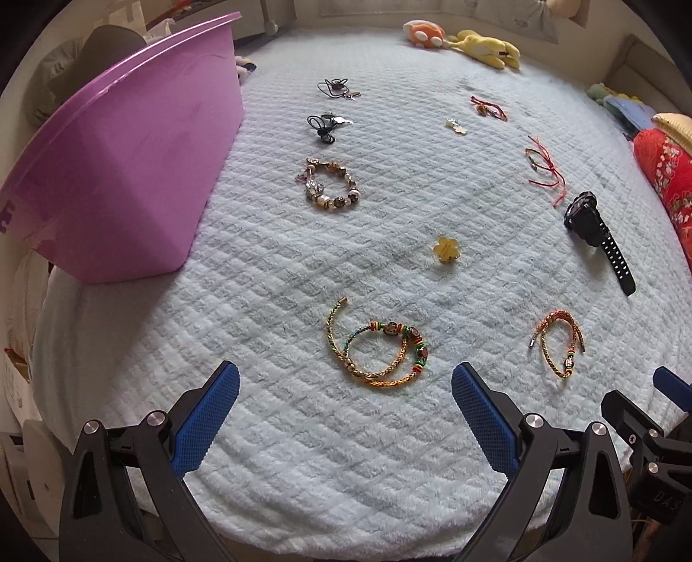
Checking the point at (162, 339) against the point at (309, 146), the one with less depth is the point at (162, 339).
Given the point at (138, 221) and the point at (125, 284), the farther one from the lens is the point at (125, 284).
The point at (280, 85) and the point at (459, 480) differ in depth, and the closer of them is the point at (459, 480).
The depth of the point at (360, 447) is 15 cm.
The vector from the point at (162, 339) to the point at (125, 284) has a length of 9 cm.
